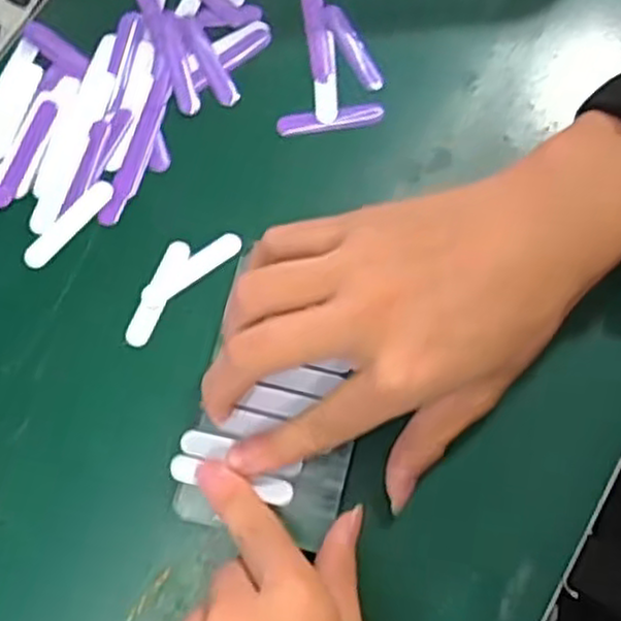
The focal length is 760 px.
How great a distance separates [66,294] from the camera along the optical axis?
35.0 cm

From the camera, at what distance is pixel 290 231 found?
299mm

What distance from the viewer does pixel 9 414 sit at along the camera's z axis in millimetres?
339

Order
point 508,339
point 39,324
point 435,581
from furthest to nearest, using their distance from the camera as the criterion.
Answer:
point 39,324 → point 435,581 → point 508,339

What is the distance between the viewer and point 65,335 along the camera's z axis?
34.5cm

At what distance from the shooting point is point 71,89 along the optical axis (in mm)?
368

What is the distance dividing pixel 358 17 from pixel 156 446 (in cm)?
23.1

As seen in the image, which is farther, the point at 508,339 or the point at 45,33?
the point at 45,33

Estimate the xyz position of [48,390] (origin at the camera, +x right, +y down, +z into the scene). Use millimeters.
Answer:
(-116, 35, 341)

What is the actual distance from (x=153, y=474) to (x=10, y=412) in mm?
69

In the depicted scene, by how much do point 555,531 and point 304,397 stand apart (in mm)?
120

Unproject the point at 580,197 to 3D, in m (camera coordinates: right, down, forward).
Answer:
(0.102, -0.043, 0.281)

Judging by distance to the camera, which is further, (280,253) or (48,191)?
(48,191)

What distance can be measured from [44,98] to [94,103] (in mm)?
25

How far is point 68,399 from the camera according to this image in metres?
0.340

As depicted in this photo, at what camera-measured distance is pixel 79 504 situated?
33.2 centimetres

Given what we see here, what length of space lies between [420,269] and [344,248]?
0.101 ft

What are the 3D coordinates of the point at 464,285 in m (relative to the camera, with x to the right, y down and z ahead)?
(0.056, -0.009, 0.271)

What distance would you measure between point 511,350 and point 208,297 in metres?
0.142

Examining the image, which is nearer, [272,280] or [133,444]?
[272,280]

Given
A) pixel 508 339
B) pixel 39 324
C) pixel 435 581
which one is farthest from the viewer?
pixel 39 324

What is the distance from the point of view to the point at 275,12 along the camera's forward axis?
0.382 m

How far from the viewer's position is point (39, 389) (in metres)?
0.341
